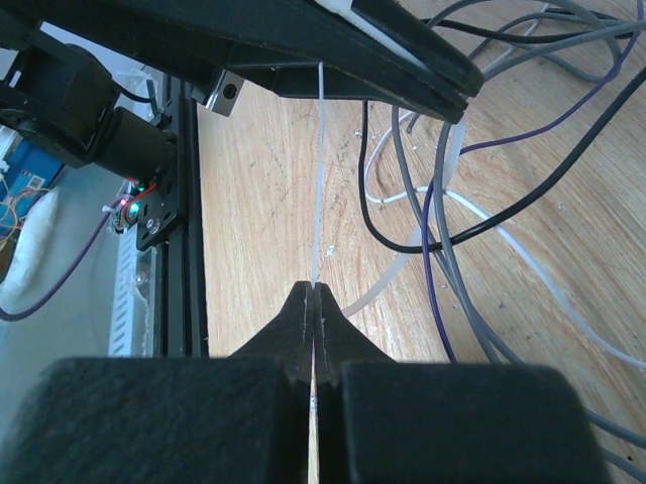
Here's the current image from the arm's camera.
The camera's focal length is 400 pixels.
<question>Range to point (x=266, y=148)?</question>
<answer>31.8 cm</answer>
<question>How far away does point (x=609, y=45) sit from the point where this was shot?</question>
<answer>17.3 cm</answer>
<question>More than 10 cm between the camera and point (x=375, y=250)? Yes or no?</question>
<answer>yes</answer>
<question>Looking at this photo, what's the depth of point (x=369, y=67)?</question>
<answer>9.6 cm</answer>
